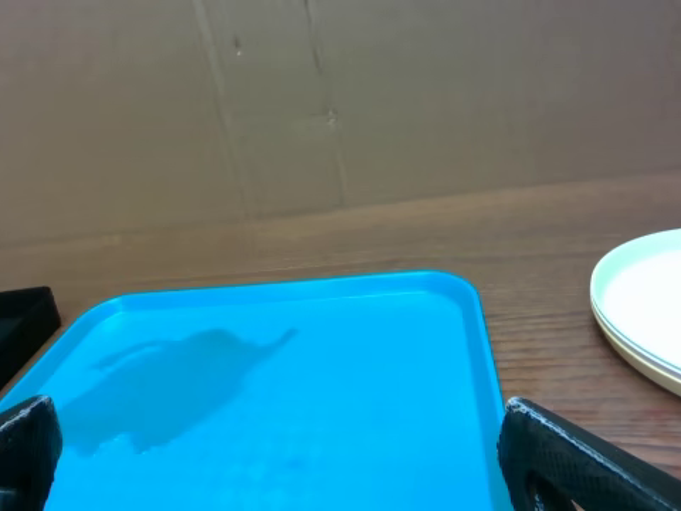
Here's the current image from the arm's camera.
Input: Current distance from fingertips to the plates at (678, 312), in cm? Round it.
Output: 35 cm
Input: Which way is the tray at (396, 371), left or right of the gripper jaws?
Output: Right
Input: Along the approach vector, what's the offset from the TCP to the tray, in cm? Round it.
Output: 21 cm
